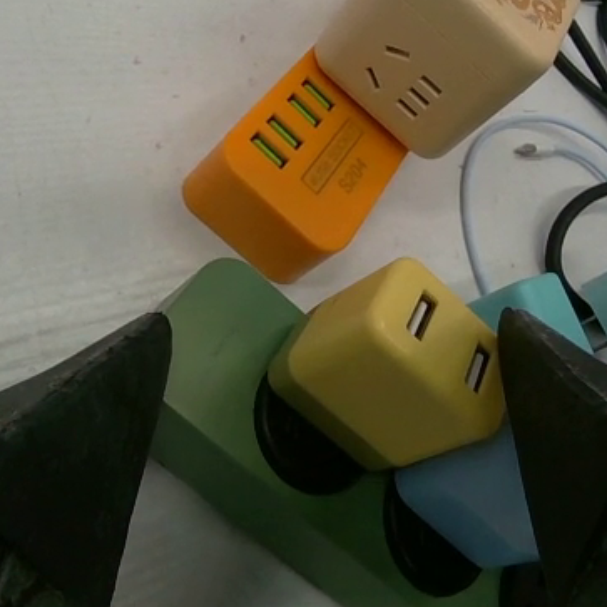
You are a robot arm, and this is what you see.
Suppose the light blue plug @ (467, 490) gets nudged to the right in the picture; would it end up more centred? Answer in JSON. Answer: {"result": "no"}
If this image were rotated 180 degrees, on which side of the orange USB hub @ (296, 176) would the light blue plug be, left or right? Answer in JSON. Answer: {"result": "left"}
